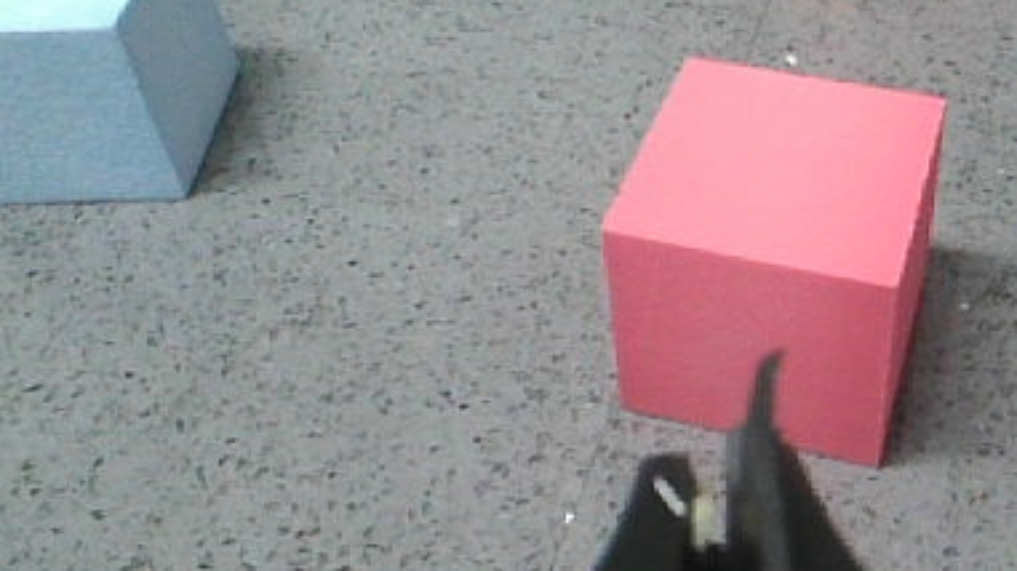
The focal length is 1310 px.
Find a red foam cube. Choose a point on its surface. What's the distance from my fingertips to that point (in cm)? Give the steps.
Where the fingertips would meet: pixel (730, 553), depth ≈ 11.7 cm
Red foam cube: pixel (767, 225), depth ≈ 26.6 cm
Forward = object depth − fingertip depth = 26.6 − 11.7 = 14.9 cm
Right of the fingertips ≈ 1.1 cm
Down from the fingertips ≈ -2.5 cm
Straight-line distance = √(forward² + right² + down²) = √(14.9² + 1.1² + (-2.5)²) = 15.1 cm
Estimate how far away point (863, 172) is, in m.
0.277
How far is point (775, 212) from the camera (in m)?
0.269
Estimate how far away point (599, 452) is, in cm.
29.9
